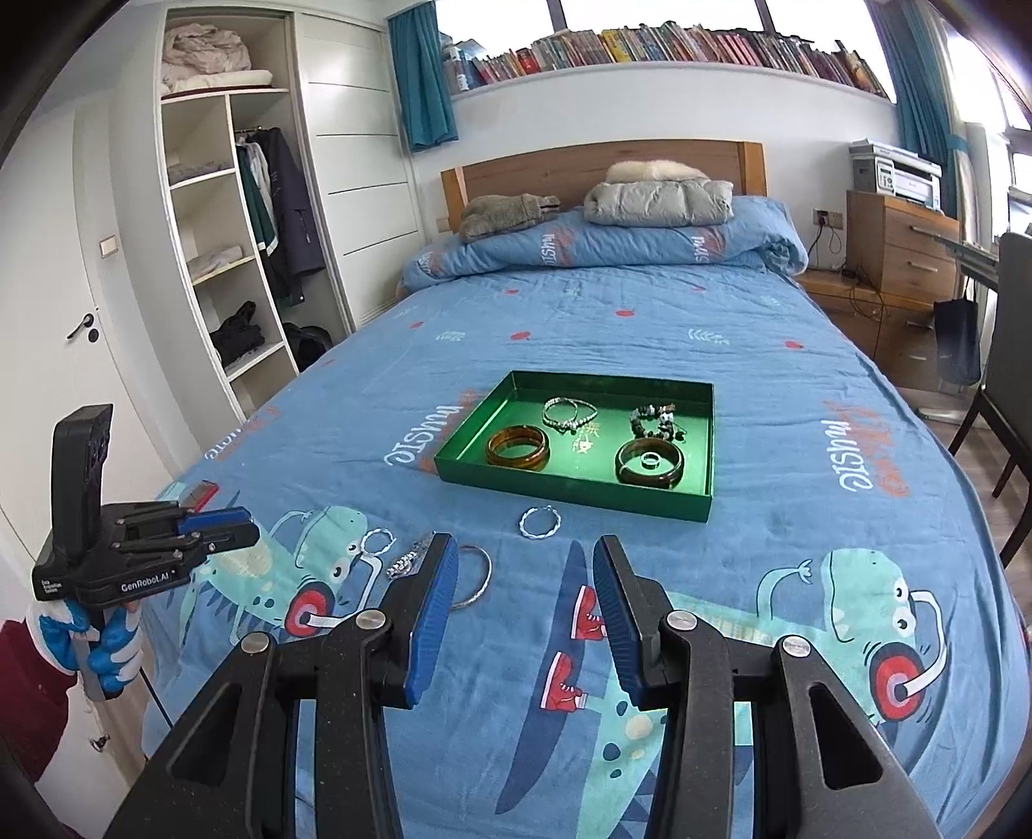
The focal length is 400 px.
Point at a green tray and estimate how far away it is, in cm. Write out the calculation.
Pixel: (629, 392)
Edges: (464, 421), (713, 453)
Apparent size = sqrt((713 - 464)**2 + (453 - 421)**2) = 251 px
Physical size ~ 30.7 cm
Distance from the camera = focal length * physical size / apparent size = 400 * 30.7 / 251 = 48.9 cm
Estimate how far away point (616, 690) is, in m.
0.240
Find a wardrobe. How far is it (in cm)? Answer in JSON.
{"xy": [353, 159], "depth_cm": 136.8}
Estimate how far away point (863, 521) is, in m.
0.285
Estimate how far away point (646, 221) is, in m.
1.177
